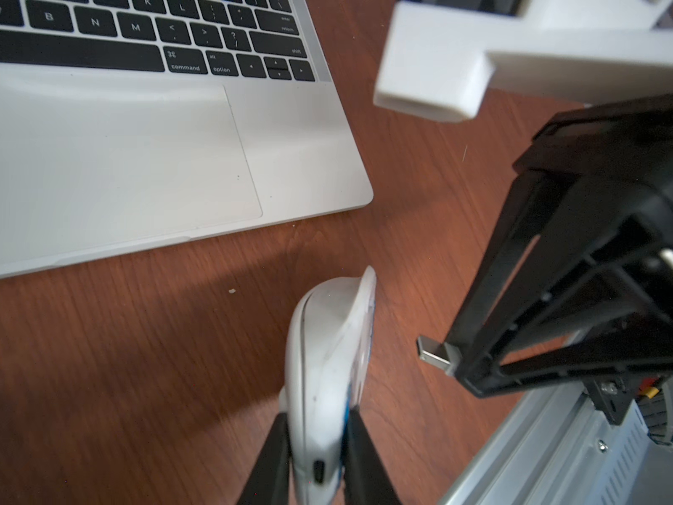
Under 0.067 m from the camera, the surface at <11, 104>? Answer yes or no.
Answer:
No.
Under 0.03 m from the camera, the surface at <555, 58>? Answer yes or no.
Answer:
No.
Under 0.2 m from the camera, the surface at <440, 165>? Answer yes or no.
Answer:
No.
